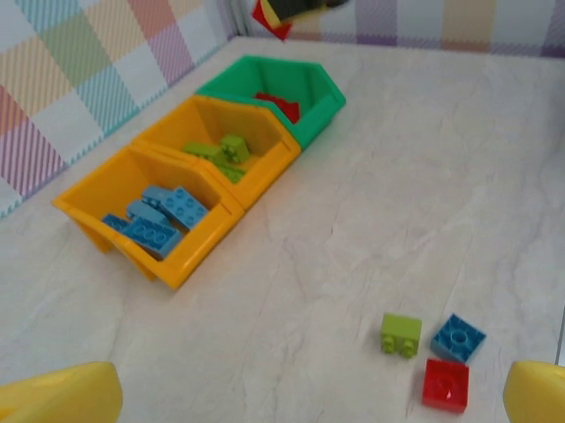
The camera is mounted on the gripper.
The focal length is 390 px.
How far does the lime green brick at 400,331 sit to either side of the jaws? Answer: 75 mm right to line up with the lime green brick at 400,331.
left or right to line up w/ the small blue brick at 180,205? Answer: Left.
Would the gripper still be short of the small blue brick at 180,205 after advancing 700 mm in the direction it points? Return a boolean. Answer: false
Measured only along the gripper's pointing direction, how far away from the fingertips is the lime green brick at 400,331? Answer: The lime green brick at 400,331: 182 mm.
